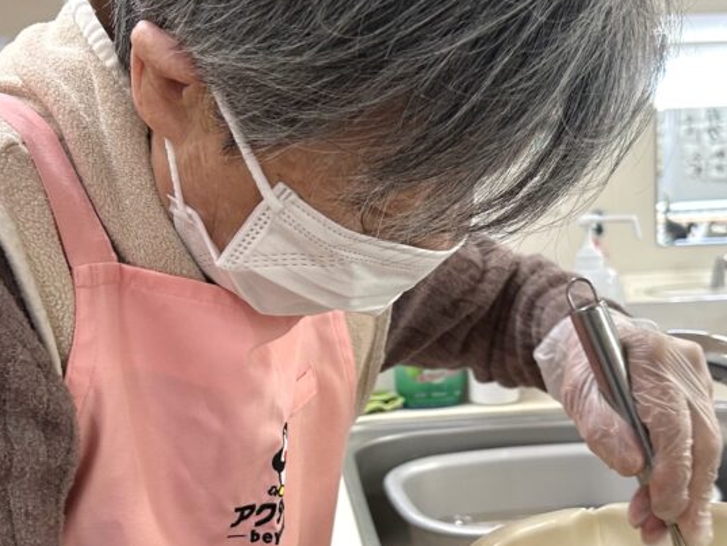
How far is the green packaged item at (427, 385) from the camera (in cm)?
182.2
